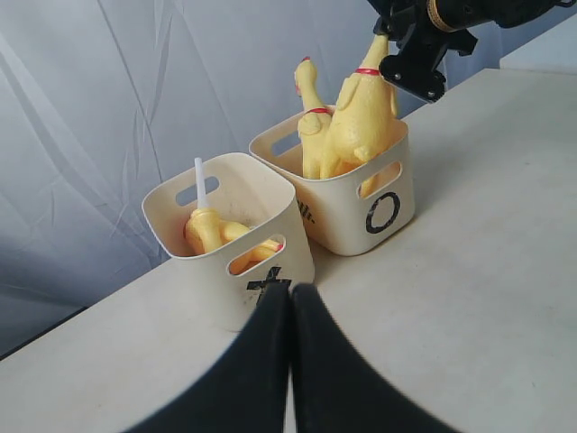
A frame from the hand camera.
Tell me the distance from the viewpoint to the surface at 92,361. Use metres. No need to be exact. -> 0.63 metres
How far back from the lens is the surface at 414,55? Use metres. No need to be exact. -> 0.47 metres
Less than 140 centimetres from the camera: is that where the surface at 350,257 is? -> yes
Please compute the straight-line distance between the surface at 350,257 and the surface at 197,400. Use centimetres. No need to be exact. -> 60 centimetres
